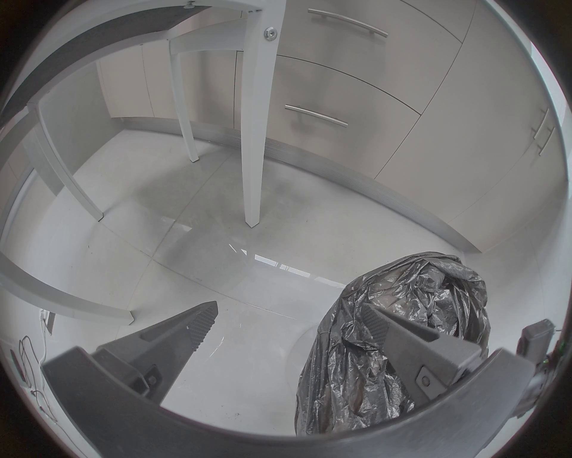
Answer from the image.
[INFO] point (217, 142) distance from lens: 20.9 in.
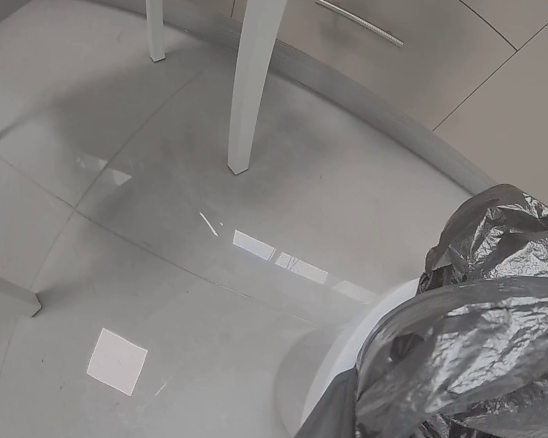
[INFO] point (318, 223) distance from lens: 17.2 in.
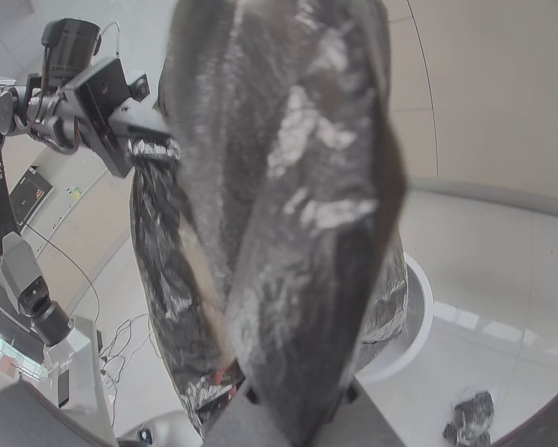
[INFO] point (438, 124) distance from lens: 15.4 in.
